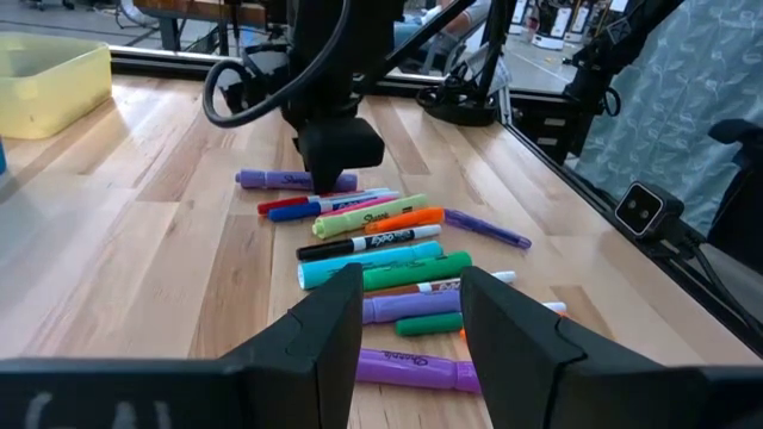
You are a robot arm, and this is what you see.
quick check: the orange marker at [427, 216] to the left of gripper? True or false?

False.

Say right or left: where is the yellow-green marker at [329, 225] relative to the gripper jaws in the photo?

Left.

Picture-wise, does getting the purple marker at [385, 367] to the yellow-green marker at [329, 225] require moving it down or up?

Up.

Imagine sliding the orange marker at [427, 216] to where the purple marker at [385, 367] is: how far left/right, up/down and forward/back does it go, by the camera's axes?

Left 4.2 cm, down 9.1 cm and back 15.3 cm.

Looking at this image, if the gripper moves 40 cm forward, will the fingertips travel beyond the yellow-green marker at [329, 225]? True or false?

True.

